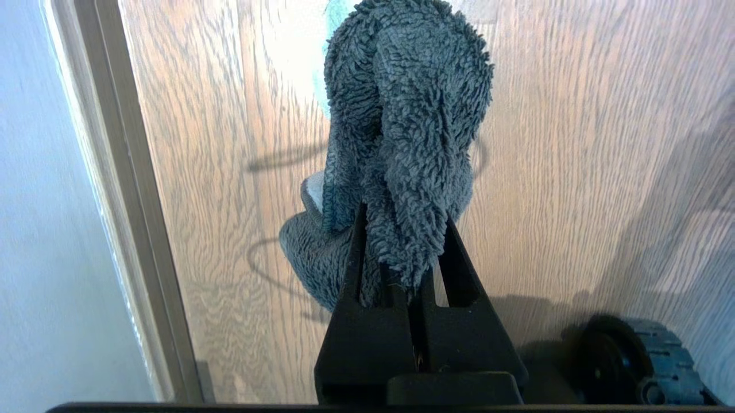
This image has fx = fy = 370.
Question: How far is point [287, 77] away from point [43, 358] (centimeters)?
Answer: ~33.3 cm

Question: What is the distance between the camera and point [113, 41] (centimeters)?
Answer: ~35.6 cm

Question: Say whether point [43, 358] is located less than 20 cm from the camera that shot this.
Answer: no

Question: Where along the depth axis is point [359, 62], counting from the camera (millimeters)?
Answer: ~112 mm

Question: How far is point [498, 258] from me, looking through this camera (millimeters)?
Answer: ~471 mm

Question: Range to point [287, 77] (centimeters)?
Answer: ~38.5 cm

